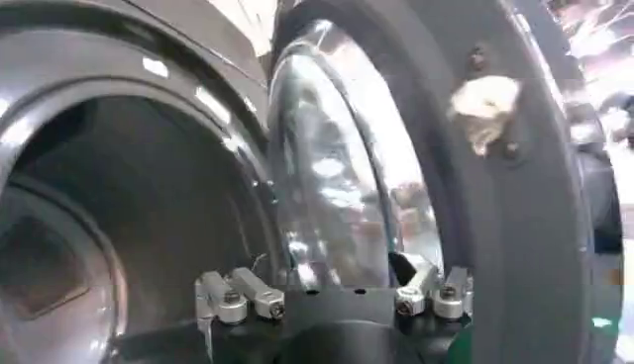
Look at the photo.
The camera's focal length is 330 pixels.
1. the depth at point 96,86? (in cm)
36.4 centimeters
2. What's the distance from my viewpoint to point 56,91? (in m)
0.323 meters
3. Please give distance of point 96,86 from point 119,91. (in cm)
2.8 centimeters
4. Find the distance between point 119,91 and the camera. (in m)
0.390 meters
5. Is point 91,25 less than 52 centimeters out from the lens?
yes
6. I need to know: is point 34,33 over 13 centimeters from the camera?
yes
